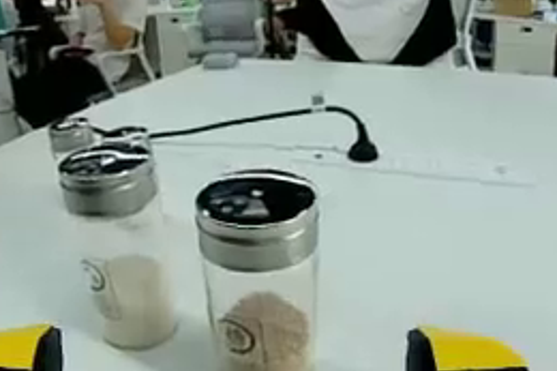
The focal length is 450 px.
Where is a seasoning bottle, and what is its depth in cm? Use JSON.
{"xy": [260, 215], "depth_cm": 17.7}
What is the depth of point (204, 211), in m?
0.184
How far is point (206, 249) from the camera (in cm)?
18.6
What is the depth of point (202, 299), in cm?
30.5
